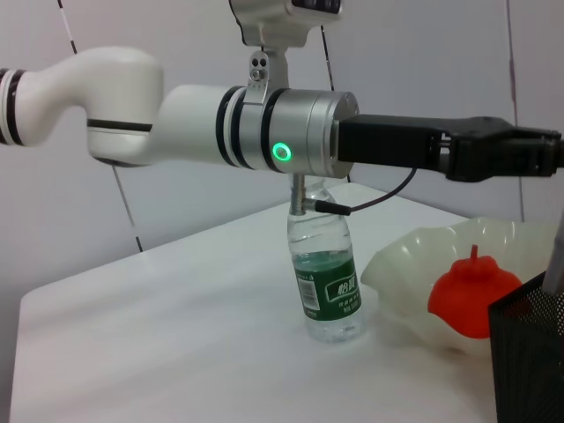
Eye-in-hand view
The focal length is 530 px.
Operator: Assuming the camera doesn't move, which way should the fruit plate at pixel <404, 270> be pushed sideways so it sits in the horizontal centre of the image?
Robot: left
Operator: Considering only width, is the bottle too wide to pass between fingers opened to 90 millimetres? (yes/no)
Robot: No.
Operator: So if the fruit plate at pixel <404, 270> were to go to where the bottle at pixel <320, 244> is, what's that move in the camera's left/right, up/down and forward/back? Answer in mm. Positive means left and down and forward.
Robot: (+94, -33, -77)
